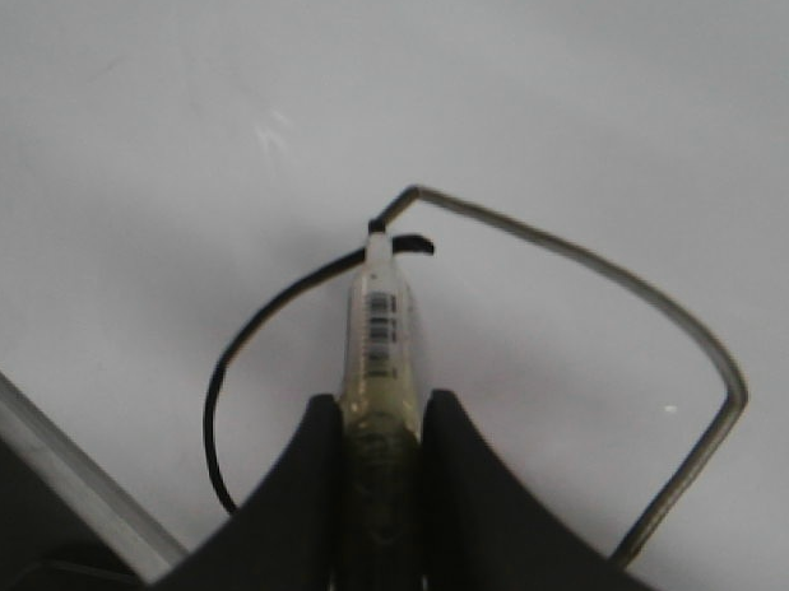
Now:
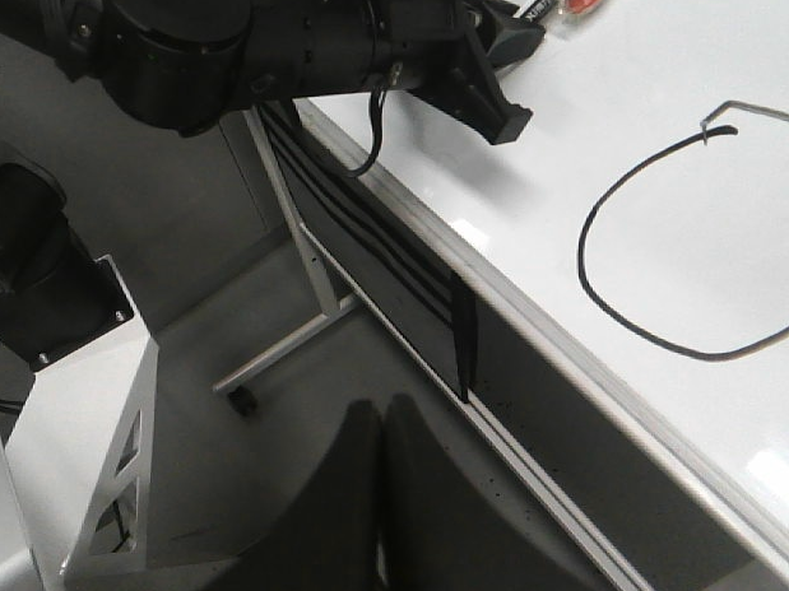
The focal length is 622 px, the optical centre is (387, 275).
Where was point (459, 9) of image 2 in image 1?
moved
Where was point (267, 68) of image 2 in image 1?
moved
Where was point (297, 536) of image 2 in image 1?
on the gripper
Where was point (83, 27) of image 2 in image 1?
moved
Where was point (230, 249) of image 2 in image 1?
out of view
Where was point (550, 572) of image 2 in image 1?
on the gripper
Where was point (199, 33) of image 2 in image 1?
moved
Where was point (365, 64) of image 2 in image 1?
moved
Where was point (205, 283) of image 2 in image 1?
out of view
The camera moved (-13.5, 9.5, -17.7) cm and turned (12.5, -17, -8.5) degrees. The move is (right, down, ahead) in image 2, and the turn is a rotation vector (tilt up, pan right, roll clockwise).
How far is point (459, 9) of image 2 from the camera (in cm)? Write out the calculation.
Match in image 1: it moved, so can't triangulate
Depth: about 31.2 cm
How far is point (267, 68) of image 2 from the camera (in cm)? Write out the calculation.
Match in image 1: it moved, so can't triangulate
Depth: about 27.9 cm
